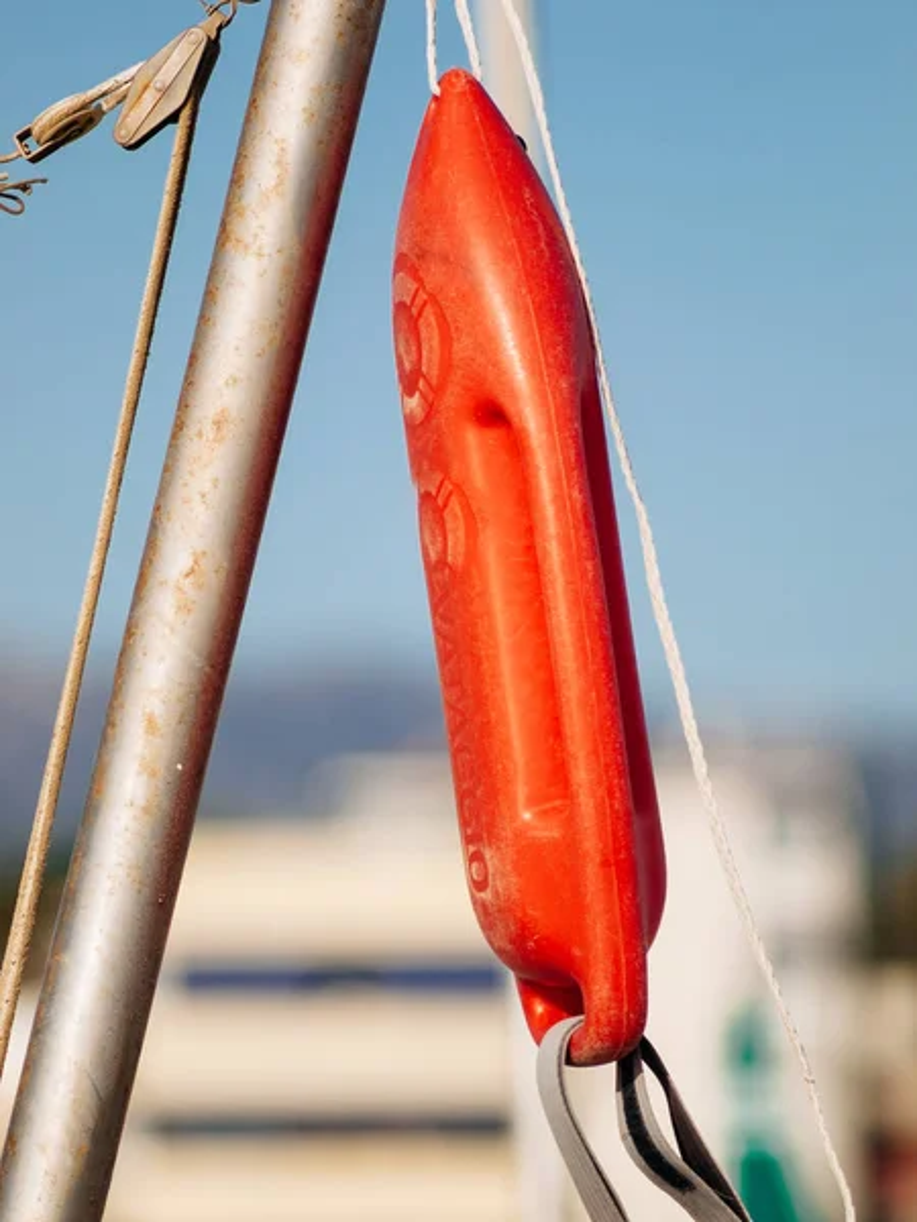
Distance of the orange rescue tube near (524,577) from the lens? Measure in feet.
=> 6.1 feet
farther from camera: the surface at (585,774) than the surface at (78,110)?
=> nope
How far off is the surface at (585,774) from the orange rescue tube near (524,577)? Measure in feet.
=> 0.5 feet
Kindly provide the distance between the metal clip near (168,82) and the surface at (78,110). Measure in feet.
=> 0.4 feet
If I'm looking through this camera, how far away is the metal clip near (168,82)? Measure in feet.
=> 6.5 feet
